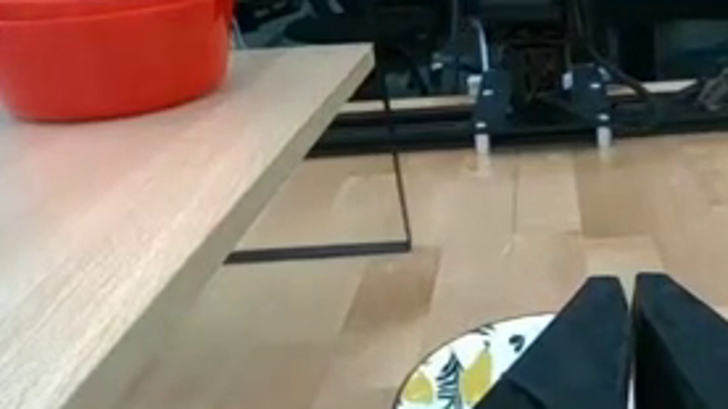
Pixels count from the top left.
What distance separates the spot at pixel (x=222, y=201) from the camera?
Answer:
approx. 11.5 inches
the spot at pixel (x=127, y=346) or the spot at pixel (x=344, y=170) nearer to camera
Answer:
the spot at pixel (x=127, y=346)
Note to self: check how much farther the spot at pixel (x=420, y=170) is from the camera than the spot at pixel (x=32, y=154).
Answer:
approx. 14.4 inches
Could you work out the distance between the spot at pixel (x=344, y=170) and the spot at pixel (x=127, y=346)?
Answer:
approx. 21.5 inches
Give me the depth of the spot at pixel (x=101, y=85).
Answer:
approx. 15.7 inches
What's the z-distance of the spot at pixel (x=11, y=262) from the camera?
Answer:
approx. 10.5 inches
